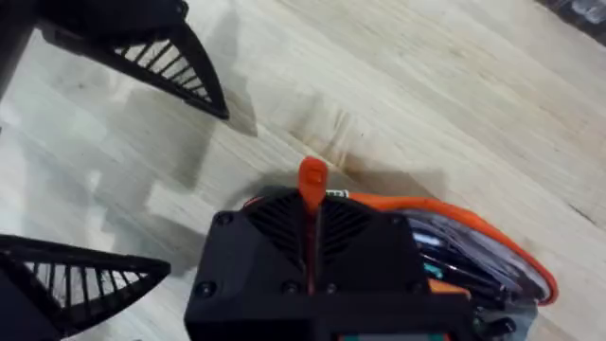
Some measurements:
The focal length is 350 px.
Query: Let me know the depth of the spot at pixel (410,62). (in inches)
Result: 12 inches
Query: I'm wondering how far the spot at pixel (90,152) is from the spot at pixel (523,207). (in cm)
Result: 38 centimetres
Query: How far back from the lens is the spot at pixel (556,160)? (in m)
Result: 0.30 metres
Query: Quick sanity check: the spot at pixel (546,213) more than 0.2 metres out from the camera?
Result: yes
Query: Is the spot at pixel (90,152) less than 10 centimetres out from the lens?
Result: no
